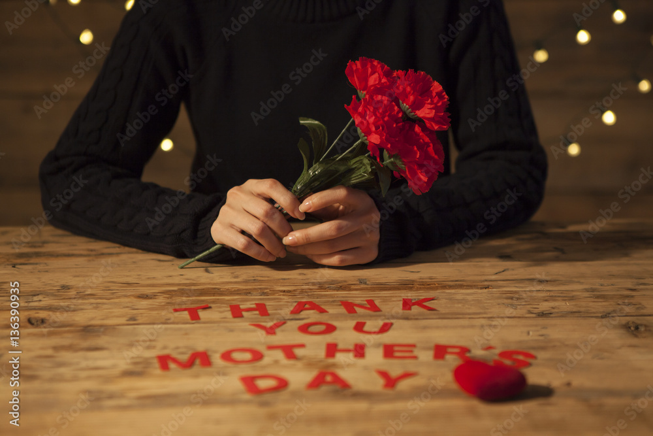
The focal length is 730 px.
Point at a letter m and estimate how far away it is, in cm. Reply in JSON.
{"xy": [185, 365], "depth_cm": 65.6}
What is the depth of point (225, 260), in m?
0.947
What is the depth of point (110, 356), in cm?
67.1
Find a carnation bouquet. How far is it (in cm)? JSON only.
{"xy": [381, 134], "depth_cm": 78.0}
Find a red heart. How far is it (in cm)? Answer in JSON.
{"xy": [489, 380], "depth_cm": 61.5}
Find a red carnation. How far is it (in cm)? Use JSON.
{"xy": [418, 155], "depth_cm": 79.8}
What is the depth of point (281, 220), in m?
0.879
